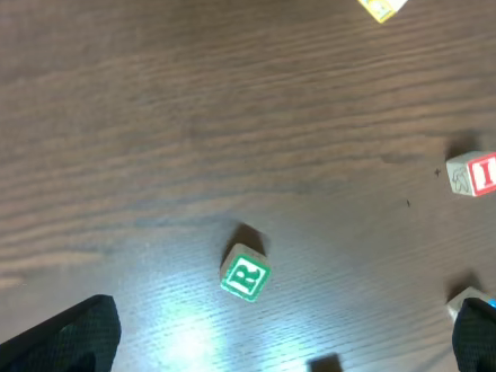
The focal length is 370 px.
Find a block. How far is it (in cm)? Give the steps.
Position in the image: (472, 168)
Edge pixels: (470, 152), (480, 194)
Span in the image = sqrt((480 - 470)^2 + (194 - 152)^2) = 43 px
True span ≈ 3.6 cm
Distance = focal length * true span / span in the image = 370 * 3.6 / 43 = 31.0 cm
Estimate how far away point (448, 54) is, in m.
0.318
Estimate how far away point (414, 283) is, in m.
0.336
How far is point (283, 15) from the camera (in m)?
0.290
